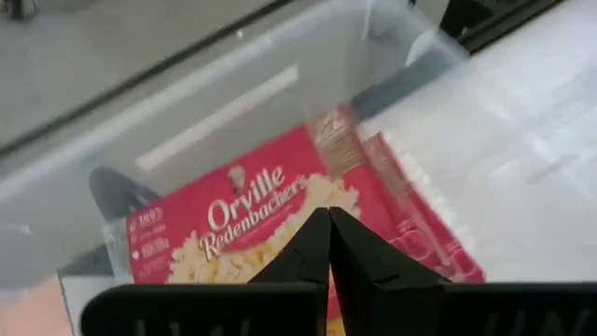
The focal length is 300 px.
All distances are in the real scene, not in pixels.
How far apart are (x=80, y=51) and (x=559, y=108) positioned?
2.195m

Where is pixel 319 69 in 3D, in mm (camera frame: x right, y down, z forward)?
(12, -65, 192)

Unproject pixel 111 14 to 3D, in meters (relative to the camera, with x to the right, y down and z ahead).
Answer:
(-1.153, -0.954, 1.820)

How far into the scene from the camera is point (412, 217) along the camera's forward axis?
0.170m

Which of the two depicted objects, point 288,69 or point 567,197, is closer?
point 288,69

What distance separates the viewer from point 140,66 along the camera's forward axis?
163.7 cm

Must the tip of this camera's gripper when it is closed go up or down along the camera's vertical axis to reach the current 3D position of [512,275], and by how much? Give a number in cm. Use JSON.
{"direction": "down", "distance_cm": 6.7}

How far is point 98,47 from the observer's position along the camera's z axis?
5.676 ft

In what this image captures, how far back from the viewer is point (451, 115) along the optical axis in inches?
11.95

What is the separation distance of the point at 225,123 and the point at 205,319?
16.1cm

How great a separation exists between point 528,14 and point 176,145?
388mm

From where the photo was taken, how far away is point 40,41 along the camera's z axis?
1.801 metres

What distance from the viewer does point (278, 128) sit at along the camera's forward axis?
0.212 metres

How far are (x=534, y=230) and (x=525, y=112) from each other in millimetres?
117

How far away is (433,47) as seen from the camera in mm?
161

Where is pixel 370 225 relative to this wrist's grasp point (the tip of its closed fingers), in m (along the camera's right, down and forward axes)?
(0.028, 0.010, 0.055)

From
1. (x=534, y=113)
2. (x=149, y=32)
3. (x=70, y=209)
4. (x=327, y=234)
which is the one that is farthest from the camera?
(x=149, y=32)

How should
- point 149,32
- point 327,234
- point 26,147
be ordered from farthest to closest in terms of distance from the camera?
1. point 149,32
2. point 26,147
3. point 327,234

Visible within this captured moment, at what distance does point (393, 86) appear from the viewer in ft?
1.035

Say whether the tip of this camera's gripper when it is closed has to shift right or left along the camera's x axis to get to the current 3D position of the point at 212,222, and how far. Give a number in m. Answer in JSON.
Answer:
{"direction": "left", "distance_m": 0.063}

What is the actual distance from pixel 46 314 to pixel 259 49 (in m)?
0.217

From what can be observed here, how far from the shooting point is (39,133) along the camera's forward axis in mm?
1546

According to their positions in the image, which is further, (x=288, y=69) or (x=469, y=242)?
(x=469, y=242)

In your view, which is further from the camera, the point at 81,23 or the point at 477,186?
the point at 81,23

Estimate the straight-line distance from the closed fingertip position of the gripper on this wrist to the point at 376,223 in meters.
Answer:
0.064

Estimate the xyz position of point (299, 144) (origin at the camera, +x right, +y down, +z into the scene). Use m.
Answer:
(-0.001, -0.017, 0.187)

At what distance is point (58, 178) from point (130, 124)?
4.6cm
